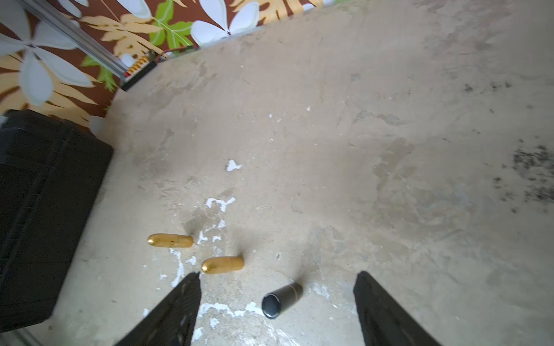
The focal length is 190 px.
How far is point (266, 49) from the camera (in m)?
0.430
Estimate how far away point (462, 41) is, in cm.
26.9
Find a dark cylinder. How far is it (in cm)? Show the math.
Pixel: (278, 300)
Edge pixels: (275, 290), (288, 307)
Apparent span = sqrt((288 - 275)^2 + (307 - 290)^2) = 21 px
Actual span: about 2.0 cm
Depth = focal length * actual span / apparent span = 190 * 2.0 / 21 = 18.1 cm
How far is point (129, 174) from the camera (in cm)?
48.0
